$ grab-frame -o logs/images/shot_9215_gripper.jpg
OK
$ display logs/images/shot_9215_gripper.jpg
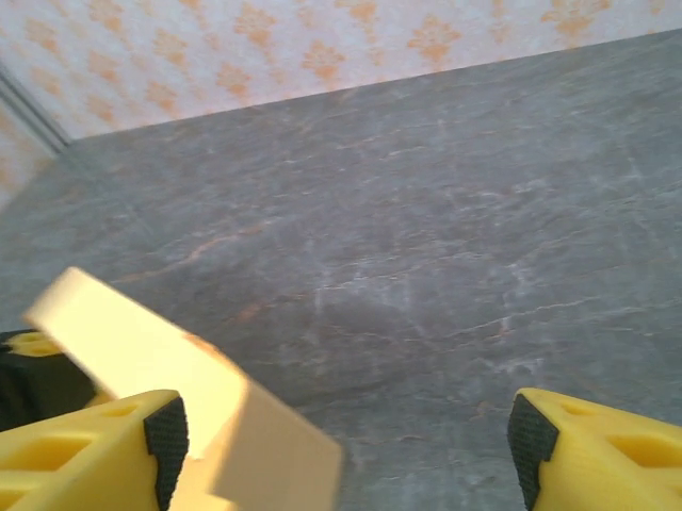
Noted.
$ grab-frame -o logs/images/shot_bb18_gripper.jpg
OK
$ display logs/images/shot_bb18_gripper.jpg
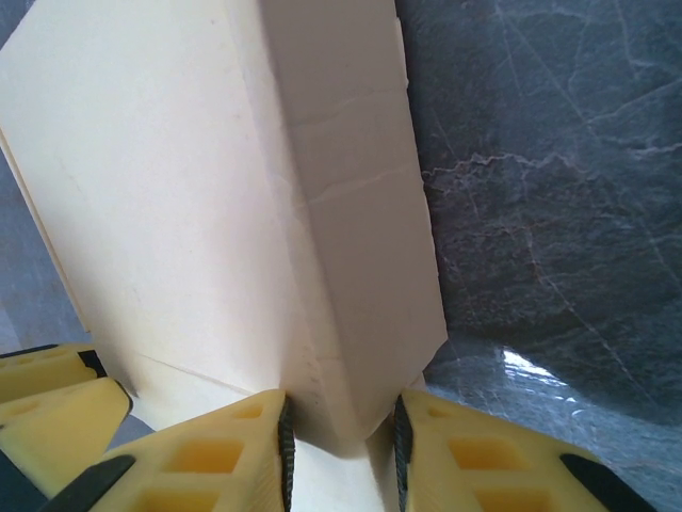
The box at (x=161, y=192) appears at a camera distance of 9.3 cm.
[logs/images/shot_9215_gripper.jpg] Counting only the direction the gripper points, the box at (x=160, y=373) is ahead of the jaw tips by 7.5 cm.
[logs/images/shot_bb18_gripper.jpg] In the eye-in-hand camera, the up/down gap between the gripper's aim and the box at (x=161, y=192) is 4.4 cm up.
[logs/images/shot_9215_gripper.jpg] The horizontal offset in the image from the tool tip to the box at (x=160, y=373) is 8.3 cm to the left.
